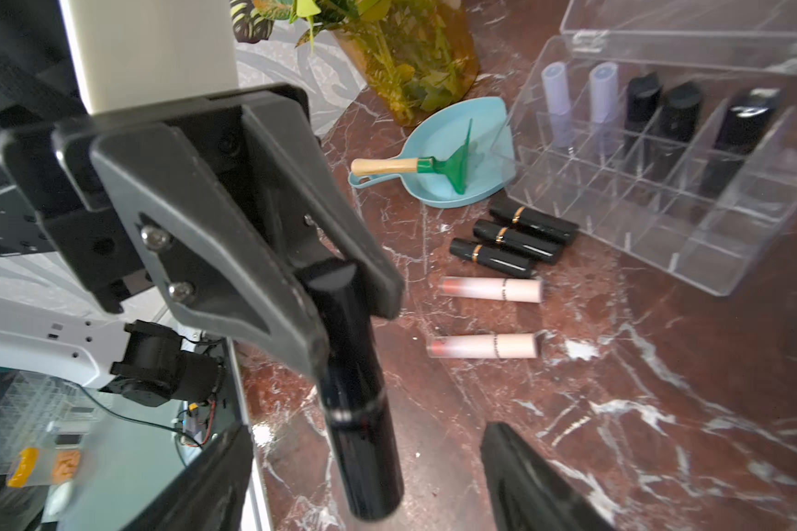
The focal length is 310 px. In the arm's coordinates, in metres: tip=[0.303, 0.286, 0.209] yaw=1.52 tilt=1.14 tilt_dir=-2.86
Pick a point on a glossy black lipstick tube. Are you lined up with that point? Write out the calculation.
Glossy black lipstick tube: pixel (533, 247)
Spot straight below the gripper: (367, 434)
Gap right in the picture ≈ 0.053 m
Gap up in the picture ≈ 0.149 m
Picture right, in the arm's axes = (cos(yaw), sin(yaw)) = (cos(1.52), sin(1.52)) = (0.051, 0.999)
Picture up, in the arm's axes = (-sin(yaw), cos(yaw)) = (-0.999, 0.051)
Move = gap right * picture right + gap up * picture up = 0.053 * (0.051, 0.999) + 0.149 * (-0.999, 0.051) = (-0.146, 0.061) m
Target = tip + move = (0.303, 0.286) + (-0.146, 0.061) = (0.157, 0.347) m
Length of the move = sqrt((-0.146)^2 + 0.061^2) = 0.158 m
Lined up (within 0.02 m)? 0.158 >= 0.02, so no
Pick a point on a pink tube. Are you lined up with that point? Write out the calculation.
Pink tube: pixel (484, 288)
Spot straight below the gripper: (367, 434)
Gap right in the picture ≈ 0.005 m
Gap up in the picture ≈ 0.124 m
Picture right, in the arm's axes = (cos(yaw), sin(yaw)) = (cos(1.52), sin(1.52)) = (0.051, 0.999)
Picture up, in the arm's axes = (-sin(yaw), cos(yaw)) = (-0.999, 0.051)
Move = gap right * picture right + gap up * picture up = 0.005 * (0.051, 0.999) + 0.124 * (-0.999, 0.051) = (-0.124, 0.011) m
Target = tip + move = (0.303, 0.286) + (-0.124, 0.011) = (0.179, 0.297) m
Length of the move = sqrt((-0.124)^2 + 0.011^2) = 0.124 m
Lined up (within 0.02 m)? 0.124 >= 0.02, so no
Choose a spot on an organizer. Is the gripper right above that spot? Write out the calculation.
Organizer: pixel (726, 36)
Spot straight below the gripper: (367, 434)
Gap right in the picture ≈ 0.183 m
Gap up in the picture ≈ 0.194 m
Picture right, in the arm's axes = (cos(yaw), sin(yaw)) = (cos(1.52), sin(1.52)) = (0.051, 0.999)
Picture up, in the arm's axes = (-sin(yaw), cos(yaw)) = (-0.999, 0.051)
Move = gap right * picture right + gap up * picture up = 0.183 * (0.051, 0.999) + 0.194 * (-0.999, 0.051) = (-0.184, 0.193) m
Target = tip + move = (0.303, 0.286) + (-0.184, 0.193) = (0.119, 0.479) m
Length of the move = sqrt((-0.184)^2 + 0.193^2) = 0.267 m
Lined up (within 0.02 m)? 0.267 >= 0.02, so no
